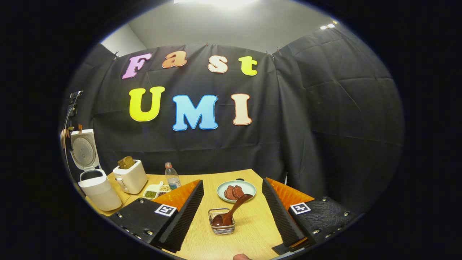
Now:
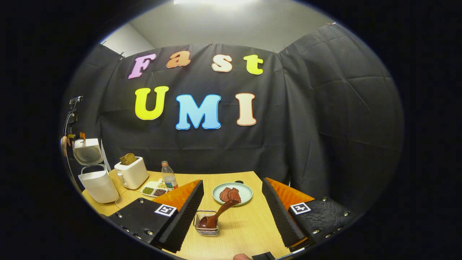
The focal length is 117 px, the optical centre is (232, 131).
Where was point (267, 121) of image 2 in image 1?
[262, 120]
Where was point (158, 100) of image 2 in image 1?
[154, 100]
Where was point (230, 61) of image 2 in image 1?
[225, 62]
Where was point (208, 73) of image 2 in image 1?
[204, 74]
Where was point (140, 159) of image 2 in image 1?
[138, 162]
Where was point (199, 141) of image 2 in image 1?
[196, 141]
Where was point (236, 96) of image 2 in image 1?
[232, 96]
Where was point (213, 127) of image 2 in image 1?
[210, 127]
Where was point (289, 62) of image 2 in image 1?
[282, 64]
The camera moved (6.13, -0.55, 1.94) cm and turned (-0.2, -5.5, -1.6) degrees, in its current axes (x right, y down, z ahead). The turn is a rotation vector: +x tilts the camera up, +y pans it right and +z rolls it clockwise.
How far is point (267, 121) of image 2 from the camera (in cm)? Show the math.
Same point in image 1: (262, 120)
Lens distortion: small
Corrected for the turn = (262, 120) rotated by (0.2, 5.5, 1.6) degrees = (275, 120)
Parallax in x = 275 - 267 = 8 px, too small to triangulate
Depth by eye ≈ 91.8 cm
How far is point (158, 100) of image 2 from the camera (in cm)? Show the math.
Same point in image 1: (154, 100)
Lens distortion: too large to triangulate
Depth by eye ≈ 77.6 cm
